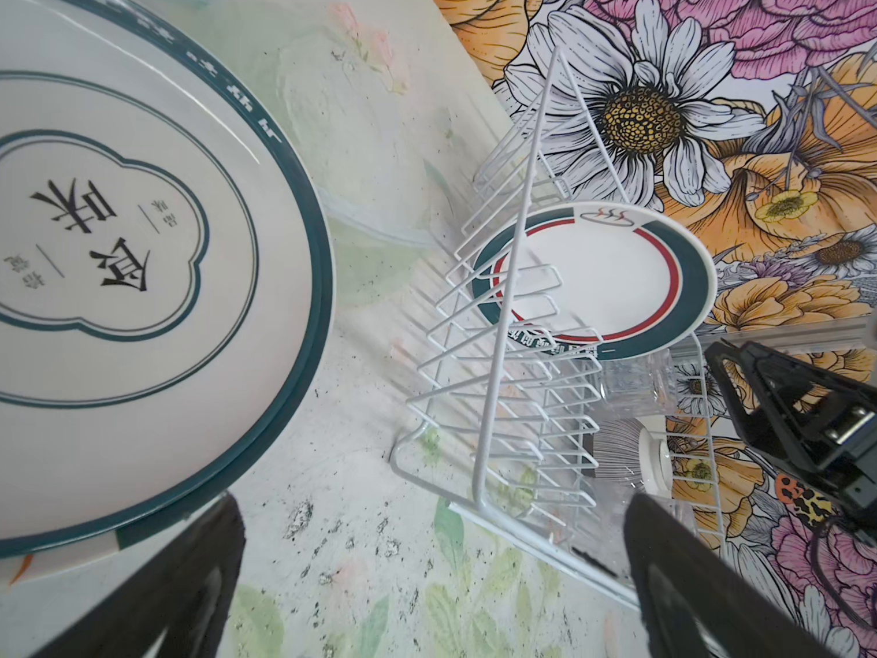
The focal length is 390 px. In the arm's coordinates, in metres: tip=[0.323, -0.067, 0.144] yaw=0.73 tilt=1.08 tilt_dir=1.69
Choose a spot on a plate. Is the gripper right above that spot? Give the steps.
Plate: at (112, 290)
Going straight down, the gripper lands at: (216, 490)
Gap right in the image: about -0.057 m
Gap up in the image: about 0.070 m
Image right, in the arm's axes = (cos(yaw), sin(yaw)) = (cos(0.73), sin(0.73)) = (0.745, 0.667)
Image up, in the arm's axes = (-sin(yaw), cos(yaw)) = (-0.667, 0.745)
Move = gap right * image right + gap up * image up = -0.057 * (0.745, 0.667) + 0.070 * (-0.667, 0.745) = (-0.089, 0.014) m
Goal = tip + move = (0.323, -0.067) + (-0.089, 0.014) = (0.234, -0.053) m
Distance to move = sqrt((-0.089)^2 + 0.014^2) = 0.090 m
Lined up (within 0.02 m)? 0.090 >= 0.02, so no
